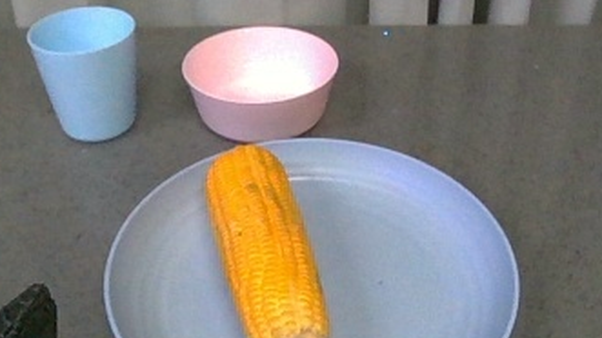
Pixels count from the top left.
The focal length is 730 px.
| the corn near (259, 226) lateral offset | 2.7 cm to the left. |
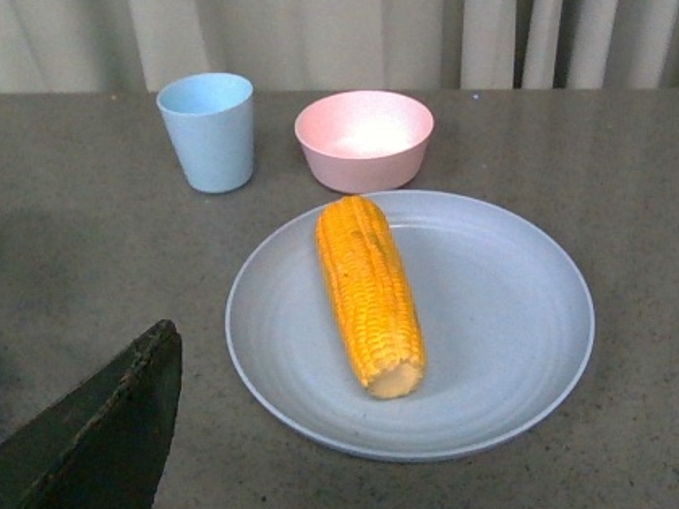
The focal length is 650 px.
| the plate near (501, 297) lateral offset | 6.3 cm to the right. |
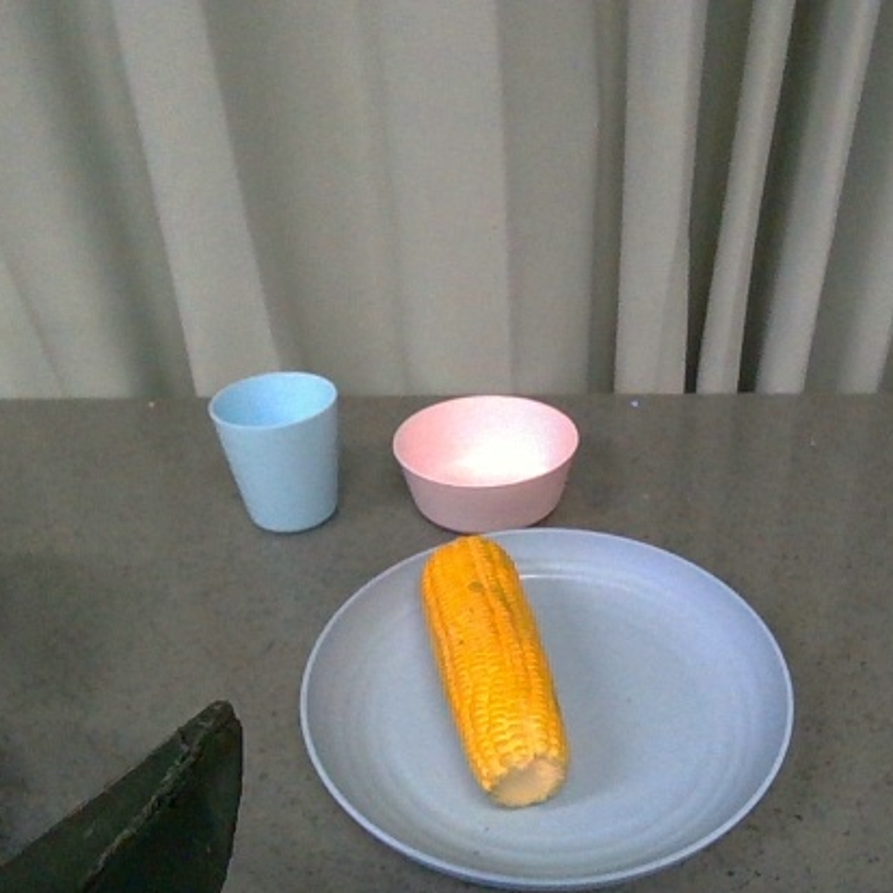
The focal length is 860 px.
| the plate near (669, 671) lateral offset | 6.3 cm to the right. |
